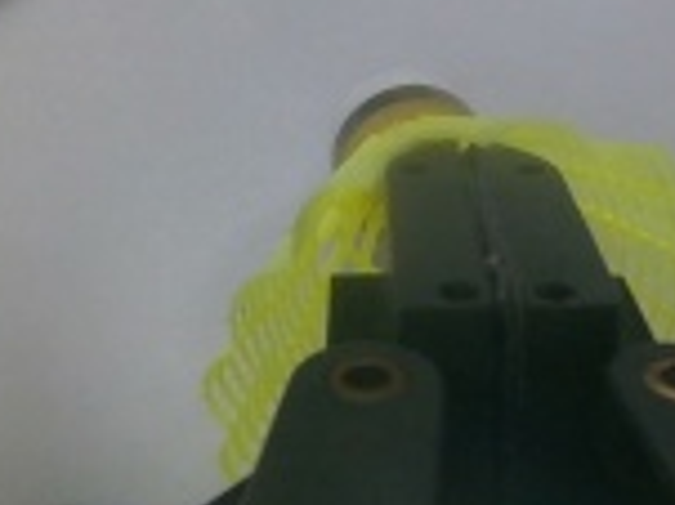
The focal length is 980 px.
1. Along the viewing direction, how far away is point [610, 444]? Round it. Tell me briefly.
Depth: 0.07 m.
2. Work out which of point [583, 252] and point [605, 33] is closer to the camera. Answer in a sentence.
Point [583, 252] sits closer.
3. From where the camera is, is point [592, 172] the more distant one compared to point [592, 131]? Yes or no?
No.
